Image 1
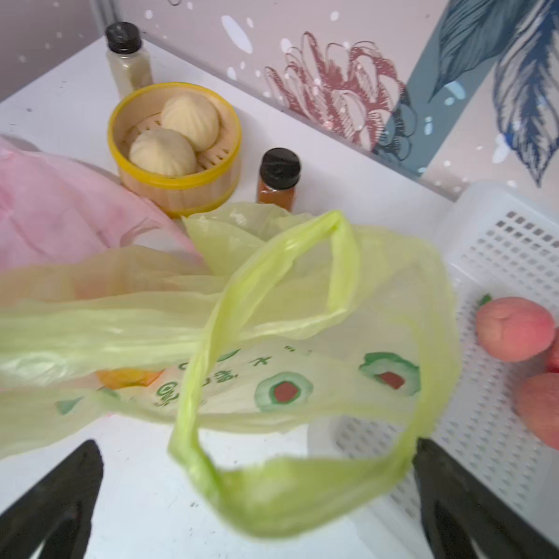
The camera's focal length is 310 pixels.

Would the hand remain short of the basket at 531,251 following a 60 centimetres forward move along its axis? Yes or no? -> no
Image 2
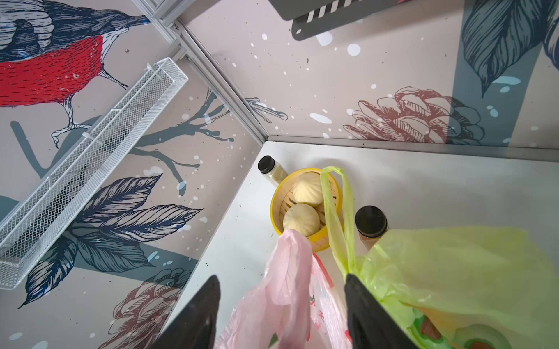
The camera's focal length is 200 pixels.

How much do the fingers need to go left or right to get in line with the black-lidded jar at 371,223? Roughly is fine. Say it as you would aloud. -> right by thirteen centimetres
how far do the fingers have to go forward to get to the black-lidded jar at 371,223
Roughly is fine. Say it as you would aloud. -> seventeen centimetres
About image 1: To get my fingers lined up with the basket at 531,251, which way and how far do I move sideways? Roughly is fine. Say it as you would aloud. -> right by thirty-one centimetres
